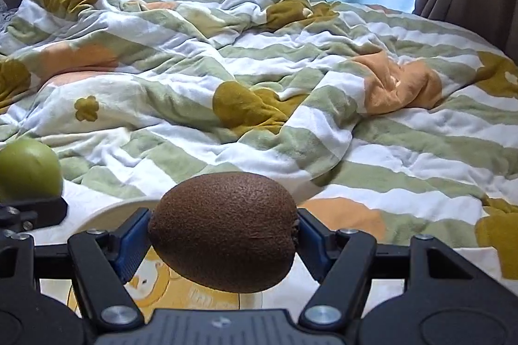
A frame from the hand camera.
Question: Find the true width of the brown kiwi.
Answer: approximately 5.3 cm

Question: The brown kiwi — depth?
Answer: approximately 11.0 cm

